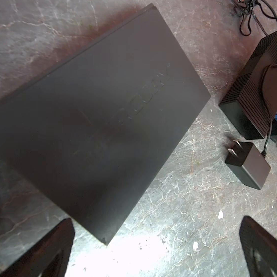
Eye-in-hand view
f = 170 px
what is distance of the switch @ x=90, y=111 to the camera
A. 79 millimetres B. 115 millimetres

B

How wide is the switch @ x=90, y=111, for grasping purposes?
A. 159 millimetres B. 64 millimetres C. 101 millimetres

C

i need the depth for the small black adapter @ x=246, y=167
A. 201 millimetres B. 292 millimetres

A

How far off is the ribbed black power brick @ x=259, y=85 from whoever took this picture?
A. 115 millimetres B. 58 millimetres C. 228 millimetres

C

